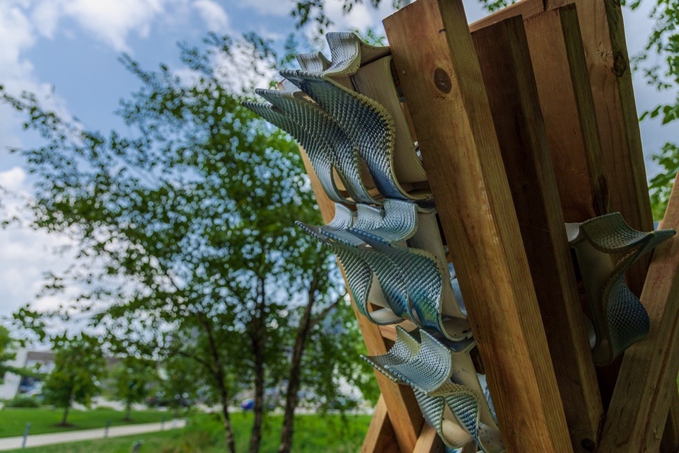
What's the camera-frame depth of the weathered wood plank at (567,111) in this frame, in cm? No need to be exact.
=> ~181 centimeters.
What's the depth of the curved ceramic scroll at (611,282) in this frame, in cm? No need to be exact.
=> ~175 centimeters.
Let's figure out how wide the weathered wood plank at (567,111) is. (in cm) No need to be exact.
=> ~11 centimeters.
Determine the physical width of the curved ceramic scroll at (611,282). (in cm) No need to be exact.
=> ~23 centimeters.
